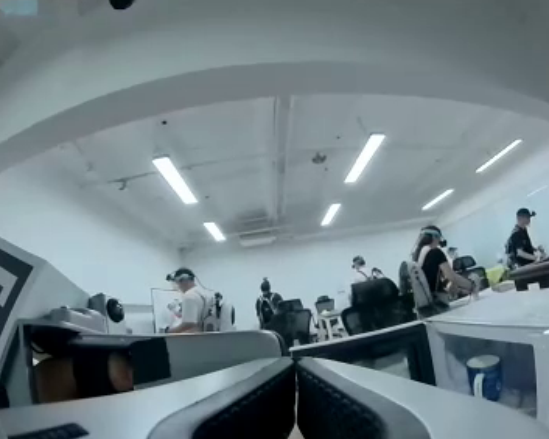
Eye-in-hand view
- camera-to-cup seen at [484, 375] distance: 0.29 m.
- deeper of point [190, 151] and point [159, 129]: Point [190, 151].
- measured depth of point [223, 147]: 3.30 m.
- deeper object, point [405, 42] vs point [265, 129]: Point [265, 129].
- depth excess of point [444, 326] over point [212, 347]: 0.31 m.
